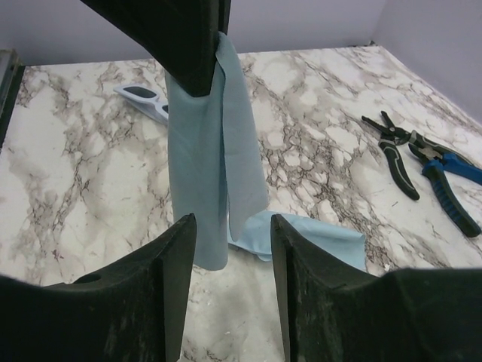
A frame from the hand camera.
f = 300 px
### Tell me how much farther the gripper must advance to line up with the light blue cloth at (x=216, y=177). Measure in mm.
15 millimetres

### Which way, and how far, should the hand shift sideways to be centered on the light blue cloth at (x=216, y=177) in mm?
Left 7 millimetres

